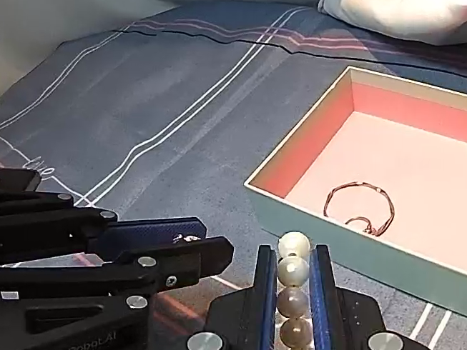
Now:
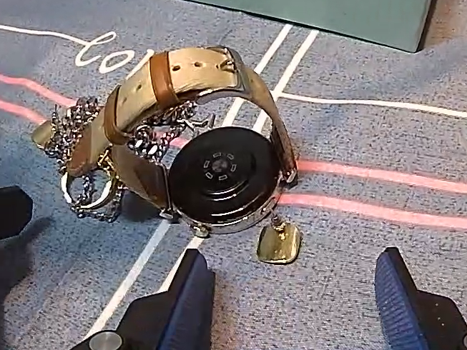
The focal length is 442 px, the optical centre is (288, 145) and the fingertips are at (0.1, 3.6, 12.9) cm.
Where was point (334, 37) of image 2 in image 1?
[462, 319]
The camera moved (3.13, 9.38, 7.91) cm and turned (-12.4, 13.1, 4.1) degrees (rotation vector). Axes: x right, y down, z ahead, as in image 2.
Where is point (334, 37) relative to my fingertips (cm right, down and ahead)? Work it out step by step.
Same point in image 1: (462, 319)
Lens distortion: too large to triangulate
Depth ≈ 19.4 cm
Right of the camera = (x - centre x) × depth / focal length = (334 - 288) × 19.4 / 442 = 2.0 cm
Down from the camera = (y - centre y) × depth / focal length = (37 - 145) × 19.4 / 442 = -4.7 cm
Offset = (right, down, depth) - fingertips = (2.0, -4.7, 19.4) - (0.1, 3.6, 12.9) = (1.9, -8.3, 6.5) cm
Would closing now pinch that exact spot? no
